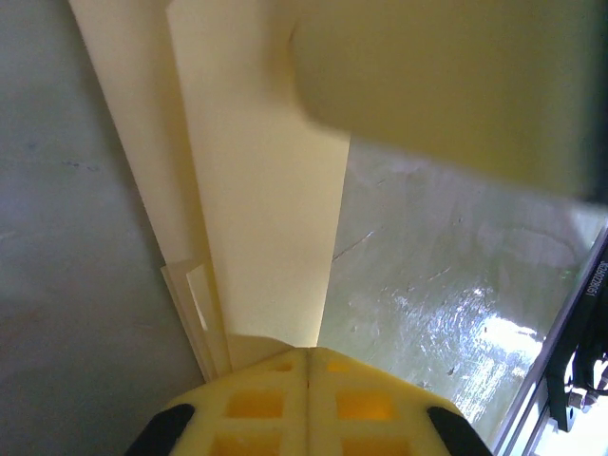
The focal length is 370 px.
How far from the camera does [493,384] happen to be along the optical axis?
0.186m

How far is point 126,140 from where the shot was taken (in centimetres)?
6.3

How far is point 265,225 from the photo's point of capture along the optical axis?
8.3cm

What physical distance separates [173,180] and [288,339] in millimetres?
47

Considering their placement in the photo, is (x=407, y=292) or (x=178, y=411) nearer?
(x=178, y=411)

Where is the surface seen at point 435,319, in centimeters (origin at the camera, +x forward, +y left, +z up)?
(13.9, -4.9, -3.4)

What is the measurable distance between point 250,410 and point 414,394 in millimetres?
31

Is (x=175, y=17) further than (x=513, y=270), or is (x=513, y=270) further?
(x=513, y=270)

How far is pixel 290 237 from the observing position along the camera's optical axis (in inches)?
3.48

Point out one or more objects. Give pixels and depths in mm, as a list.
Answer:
- part-folded paper [267,190]: 82 mm

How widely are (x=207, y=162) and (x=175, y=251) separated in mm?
18

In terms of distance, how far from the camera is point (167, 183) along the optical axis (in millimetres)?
68

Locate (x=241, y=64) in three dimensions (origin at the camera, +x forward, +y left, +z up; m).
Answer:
(0.073, 0.012, 0.032)

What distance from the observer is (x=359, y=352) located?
0.365 feet

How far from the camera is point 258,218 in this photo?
0.081 metres

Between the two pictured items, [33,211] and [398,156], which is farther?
[398,156]

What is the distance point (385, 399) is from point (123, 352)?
4.9cm

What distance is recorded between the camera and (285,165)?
8.4cm
